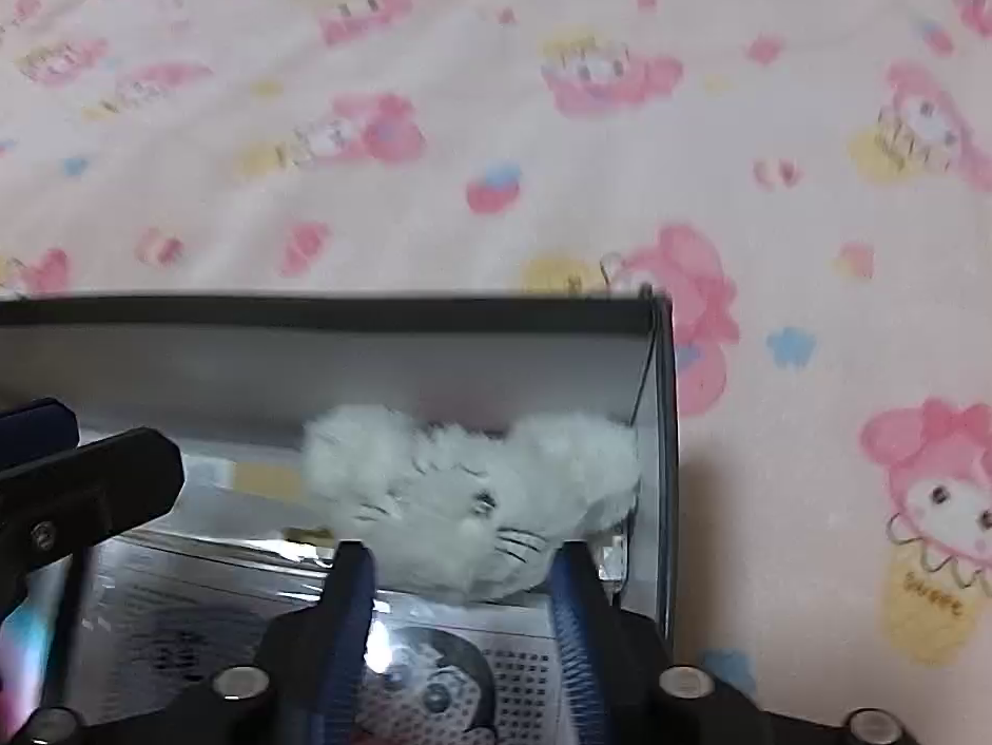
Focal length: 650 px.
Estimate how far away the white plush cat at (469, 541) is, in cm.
17.9
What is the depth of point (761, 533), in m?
0.20
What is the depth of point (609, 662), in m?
0.09
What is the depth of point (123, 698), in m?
0.18
